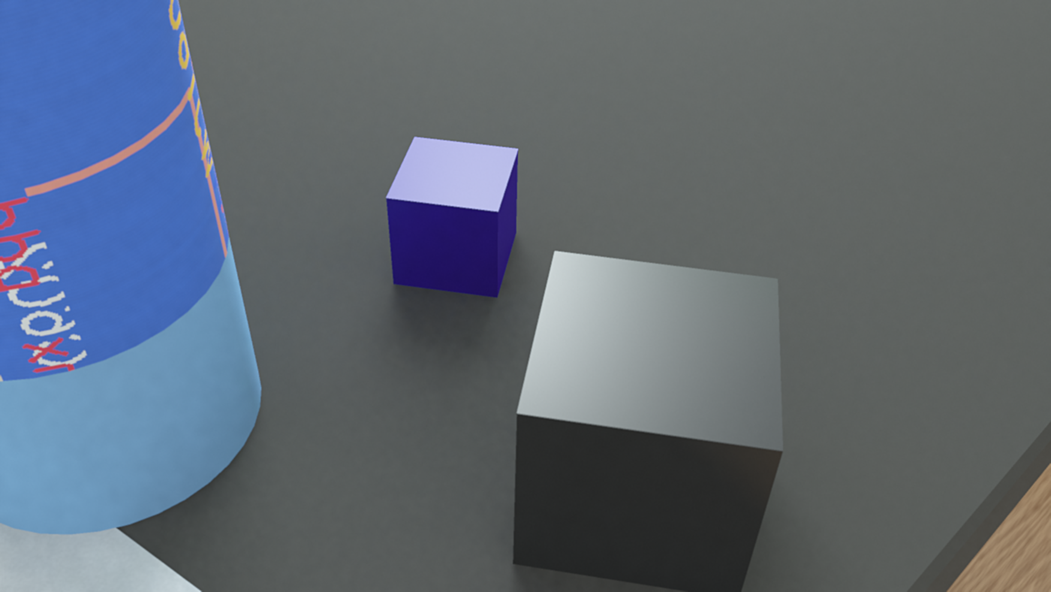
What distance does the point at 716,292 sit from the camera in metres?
0.176

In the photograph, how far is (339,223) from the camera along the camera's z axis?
0.254 metres

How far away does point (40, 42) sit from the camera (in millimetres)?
127

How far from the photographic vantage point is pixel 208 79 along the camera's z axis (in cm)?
30.5

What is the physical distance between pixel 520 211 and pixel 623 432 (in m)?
0.116

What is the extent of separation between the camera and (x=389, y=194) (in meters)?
0.221

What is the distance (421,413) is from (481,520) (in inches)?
1.15

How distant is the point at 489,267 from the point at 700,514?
0.282 ft

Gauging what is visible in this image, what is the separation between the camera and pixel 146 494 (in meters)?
0.182

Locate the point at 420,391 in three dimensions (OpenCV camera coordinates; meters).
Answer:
(-0.022, 0.020, 0.211)

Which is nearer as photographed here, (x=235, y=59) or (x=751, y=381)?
(x=751, y=381)

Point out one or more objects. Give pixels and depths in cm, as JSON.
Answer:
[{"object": "cube", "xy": [648, 424], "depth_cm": 15.3}]

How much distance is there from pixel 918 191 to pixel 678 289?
125 mm

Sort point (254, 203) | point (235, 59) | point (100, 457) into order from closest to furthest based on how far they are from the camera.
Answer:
1. point (100, 457)
2. point (254, 203)
3. point (235, 59)

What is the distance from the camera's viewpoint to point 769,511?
0.624ft

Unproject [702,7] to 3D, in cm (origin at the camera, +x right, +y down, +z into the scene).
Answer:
(6.1, -10.0, 35.0)

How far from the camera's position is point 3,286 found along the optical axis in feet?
0.474

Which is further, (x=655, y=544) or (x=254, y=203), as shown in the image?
(x=254, y=203)
